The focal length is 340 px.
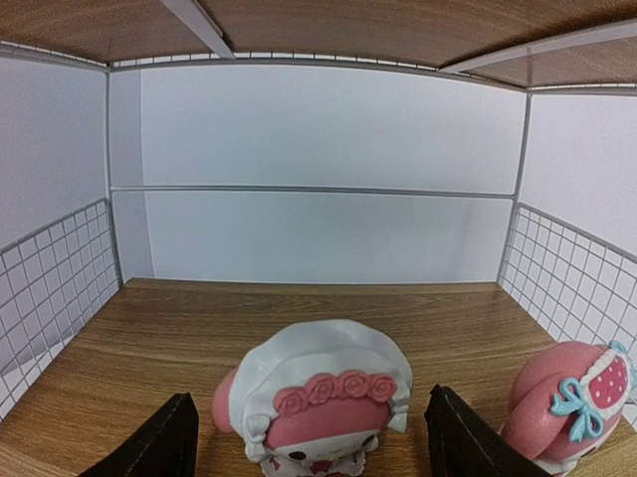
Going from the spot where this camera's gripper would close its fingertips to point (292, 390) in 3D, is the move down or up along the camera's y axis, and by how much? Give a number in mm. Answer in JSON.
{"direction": "up", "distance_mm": 18}

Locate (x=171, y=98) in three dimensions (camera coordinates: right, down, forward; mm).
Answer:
(-263, -264, 572)

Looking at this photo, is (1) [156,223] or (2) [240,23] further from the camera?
(1) [156,223]

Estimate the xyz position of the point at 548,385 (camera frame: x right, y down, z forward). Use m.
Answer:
(0.067, 0.041, 0.075)

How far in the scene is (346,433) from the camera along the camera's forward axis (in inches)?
2.94

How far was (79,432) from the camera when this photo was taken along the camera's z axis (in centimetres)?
10.2

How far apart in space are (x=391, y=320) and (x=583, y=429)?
13.9 centimetres

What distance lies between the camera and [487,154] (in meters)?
0.41

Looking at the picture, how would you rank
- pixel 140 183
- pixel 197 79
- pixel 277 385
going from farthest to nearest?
pixel 140 183
pixel 197 79
pixel 277 385

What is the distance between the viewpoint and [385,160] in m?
0.47

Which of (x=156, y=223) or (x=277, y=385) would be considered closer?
(x=277, y=385)

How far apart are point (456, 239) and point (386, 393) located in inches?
16.77

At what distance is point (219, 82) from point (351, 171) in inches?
10.73

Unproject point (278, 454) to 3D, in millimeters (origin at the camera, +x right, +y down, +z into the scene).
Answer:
(-8, 55, 75)

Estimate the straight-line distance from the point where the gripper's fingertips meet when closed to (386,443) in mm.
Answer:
43

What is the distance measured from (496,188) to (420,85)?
172mm

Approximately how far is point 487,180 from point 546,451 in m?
0.41

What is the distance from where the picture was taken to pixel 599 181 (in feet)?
1.15

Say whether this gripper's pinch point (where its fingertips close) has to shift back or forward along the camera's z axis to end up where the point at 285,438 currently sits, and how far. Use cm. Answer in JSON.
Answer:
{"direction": "back", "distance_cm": 2.1}

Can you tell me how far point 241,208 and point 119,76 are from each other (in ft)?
1.20

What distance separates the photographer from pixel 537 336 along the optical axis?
0.17 meters

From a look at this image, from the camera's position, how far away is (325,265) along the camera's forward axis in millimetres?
555

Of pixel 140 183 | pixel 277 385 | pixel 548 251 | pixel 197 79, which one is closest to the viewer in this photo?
pixel 277 385

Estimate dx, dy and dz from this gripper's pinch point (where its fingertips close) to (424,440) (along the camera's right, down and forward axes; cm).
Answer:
(4.5, 2.6, 1.9)

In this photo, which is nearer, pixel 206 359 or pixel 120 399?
pixel 120 399

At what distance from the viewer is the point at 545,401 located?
0.07 metres

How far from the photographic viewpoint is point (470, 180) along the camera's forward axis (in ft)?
1.41
